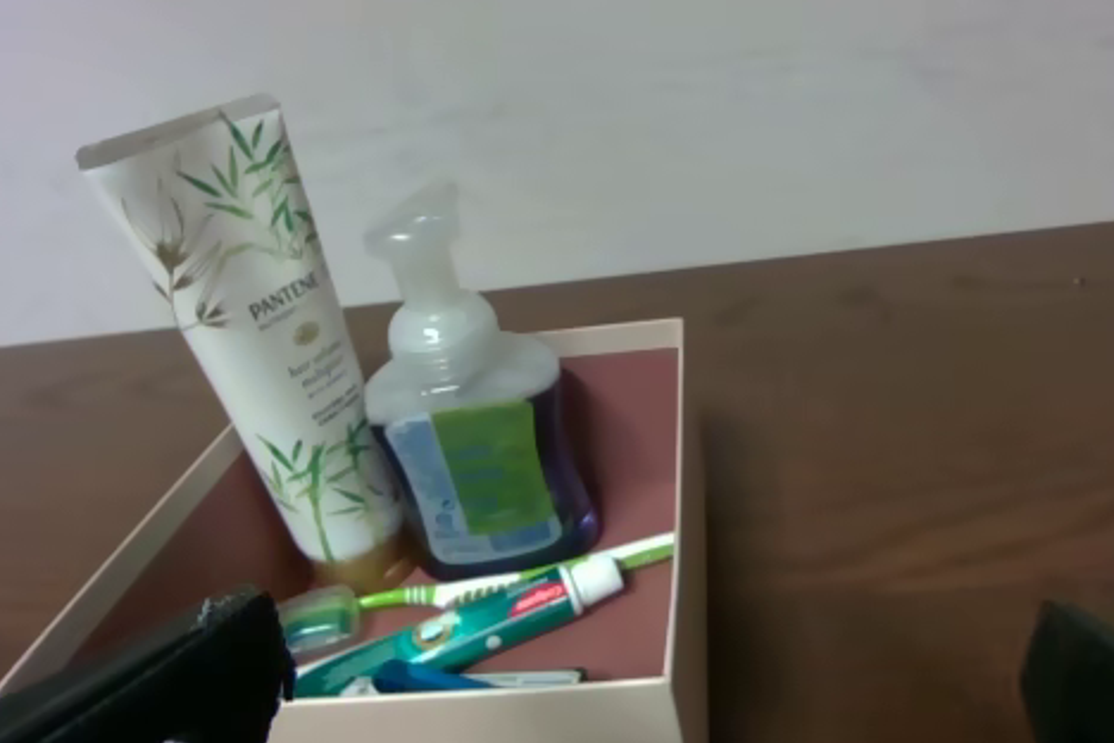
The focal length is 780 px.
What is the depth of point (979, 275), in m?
0.54
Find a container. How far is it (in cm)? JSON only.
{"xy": [686, 498], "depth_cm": 25.7}
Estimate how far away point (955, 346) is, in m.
0.46
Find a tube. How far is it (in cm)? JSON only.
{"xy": [258, 308], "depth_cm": 28.0}
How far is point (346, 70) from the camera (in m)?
0.55
